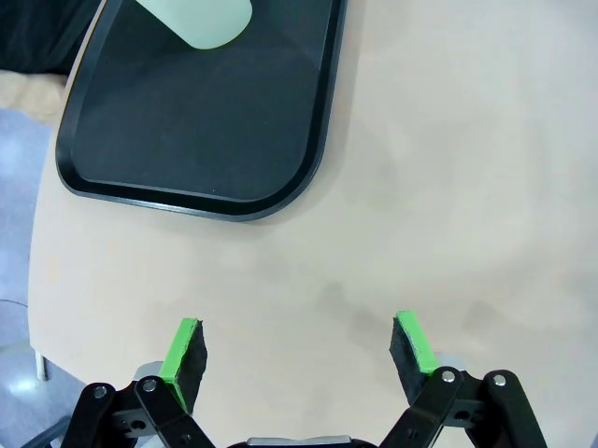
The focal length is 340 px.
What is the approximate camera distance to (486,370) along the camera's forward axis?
0.647ft

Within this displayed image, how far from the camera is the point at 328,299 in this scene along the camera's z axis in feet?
0.732

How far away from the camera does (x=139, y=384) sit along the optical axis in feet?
0.290

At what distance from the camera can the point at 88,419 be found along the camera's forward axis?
0.071 metres

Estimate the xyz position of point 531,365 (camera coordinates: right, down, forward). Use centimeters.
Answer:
(16.9, 9.9, 19.0)

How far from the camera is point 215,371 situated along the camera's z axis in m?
0.237

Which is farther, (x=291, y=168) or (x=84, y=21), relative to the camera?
(x=84, y=21)

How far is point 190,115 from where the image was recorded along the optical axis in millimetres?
249

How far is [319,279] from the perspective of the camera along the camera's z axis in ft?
0.738

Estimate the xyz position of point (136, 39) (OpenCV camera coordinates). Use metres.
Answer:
(-0.158, -0.185, 0.267)

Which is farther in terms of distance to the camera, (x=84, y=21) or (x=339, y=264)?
(x=84, y=21)

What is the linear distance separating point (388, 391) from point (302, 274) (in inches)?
4.04

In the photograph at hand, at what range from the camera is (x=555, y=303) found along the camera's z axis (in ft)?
0.622

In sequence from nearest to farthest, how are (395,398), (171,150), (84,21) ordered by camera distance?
(395,398) < (171,150) < (84,21)

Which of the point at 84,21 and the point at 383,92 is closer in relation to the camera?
the point at 383,92

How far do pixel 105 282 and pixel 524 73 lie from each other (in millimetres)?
389

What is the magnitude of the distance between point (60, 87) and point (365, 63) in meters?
0.414

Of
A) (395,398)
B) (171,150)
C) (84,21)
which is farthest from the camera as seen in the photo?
(84,21)

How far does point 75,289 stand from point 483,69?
399 millimetres

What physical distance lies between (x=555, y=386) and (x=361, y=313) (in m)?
0.171

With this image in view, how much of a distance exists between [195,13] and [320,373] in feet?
0.886

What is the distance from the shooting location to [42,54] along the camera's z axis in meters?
0.323

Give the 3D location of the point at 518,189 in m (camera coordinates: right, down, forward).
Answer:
(0.153, -0.028, 0.200)
